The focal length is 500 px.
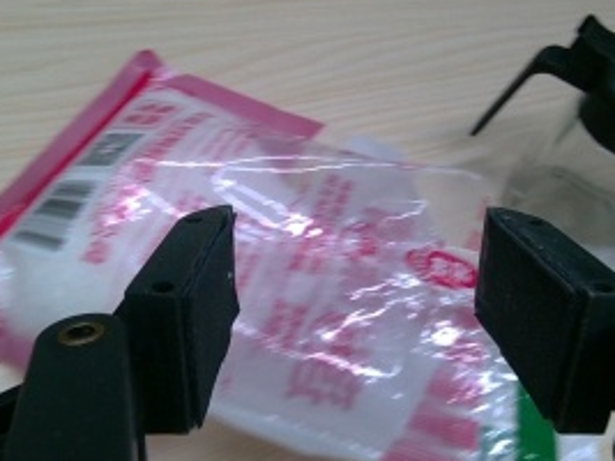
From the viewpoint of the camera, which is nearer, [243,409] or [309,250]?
[243,409]

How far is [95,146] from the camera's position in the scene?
0.201 metres

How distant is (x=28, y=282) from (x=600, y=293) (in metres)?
0.167

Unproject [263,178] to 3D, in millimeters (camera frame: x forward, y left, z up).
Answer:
(183, 16, 19)

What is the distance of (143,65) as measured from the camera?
248 mm

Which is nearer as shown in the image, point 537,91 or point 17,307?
point 17,307

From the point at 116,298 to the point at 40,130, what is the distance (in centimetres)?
11.7

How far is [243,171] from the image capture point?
0.183m

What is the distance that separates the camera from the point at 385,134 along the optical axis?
27.9 centimetres

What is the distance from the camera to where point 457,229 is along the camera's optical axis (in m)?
0.187

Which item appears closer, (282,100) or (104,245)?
(104,245)

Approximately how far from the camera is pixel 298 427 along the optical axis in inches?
5.46

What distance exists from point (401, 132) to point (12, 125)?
0.638 ft

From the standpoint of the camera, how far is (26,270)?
17.0cm

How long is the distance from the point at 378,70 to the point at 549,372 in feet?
0.858

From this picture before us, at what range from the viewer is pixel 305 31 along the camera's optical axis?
32.0cm

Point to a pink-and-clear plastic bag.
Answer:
[125, 190]

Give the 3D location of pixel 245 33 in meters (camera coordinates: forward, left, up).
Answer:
(0.307, 0.037, 0.119)
